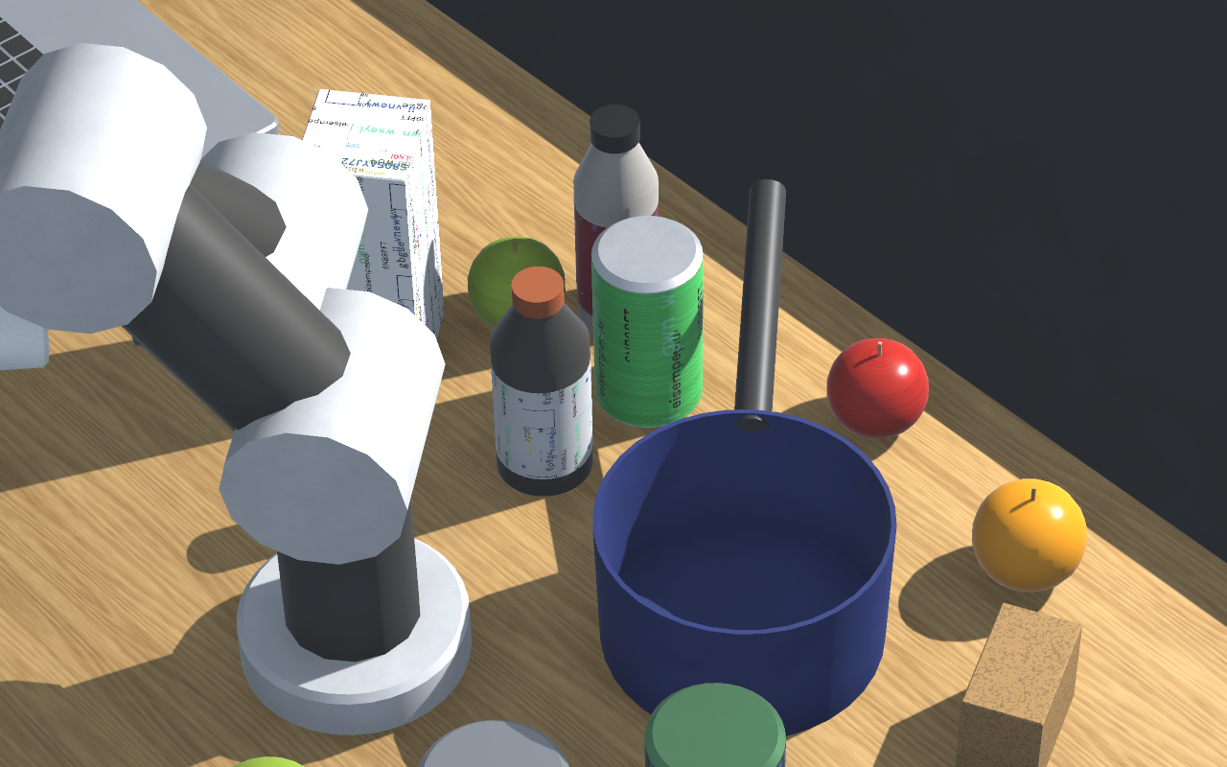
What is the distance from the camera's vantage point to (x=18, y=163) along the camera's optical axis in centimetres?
178.0

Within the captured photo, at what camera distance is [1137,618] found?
207.3 centimetres

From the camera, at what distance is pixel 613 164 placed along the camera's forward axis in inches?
84.68

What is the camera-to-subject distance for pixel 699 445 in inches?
81.69

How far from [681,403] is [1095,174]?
360 mm

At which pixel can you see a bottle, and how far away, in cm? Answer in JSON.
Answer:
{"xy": [542, 388], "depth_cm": 208.2}

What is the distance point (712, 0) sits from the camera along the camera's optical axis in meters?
2.587

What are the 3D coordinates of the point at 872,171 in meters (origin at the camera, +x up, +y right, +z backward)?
(0.151, 0.184, -2.544)

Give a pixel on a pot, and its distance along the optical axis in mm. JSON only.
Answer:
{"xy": [747, 537], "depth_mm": 2117}

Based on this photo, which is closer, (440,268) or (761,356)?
(761,356)

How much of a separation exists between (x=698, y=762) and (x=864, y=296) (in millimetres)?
825

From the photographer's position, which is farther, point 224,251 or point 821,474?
point 821,474

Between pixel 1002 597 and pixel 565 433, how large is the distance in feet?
0.896

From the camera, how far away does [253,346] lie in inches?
73.12

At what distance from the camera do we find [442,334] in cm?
224.6

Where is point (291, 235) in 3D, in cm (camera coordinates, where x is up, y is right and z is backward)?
(8.0, -17.3, -193.4)

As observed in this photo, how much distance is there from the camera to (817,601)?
2.081 metres

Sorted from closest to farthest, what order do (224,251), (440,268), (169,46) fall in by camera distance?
1. (224,251)
2. (440,268)
3. (169,46)

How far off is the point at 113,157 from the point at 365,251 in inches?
14.12
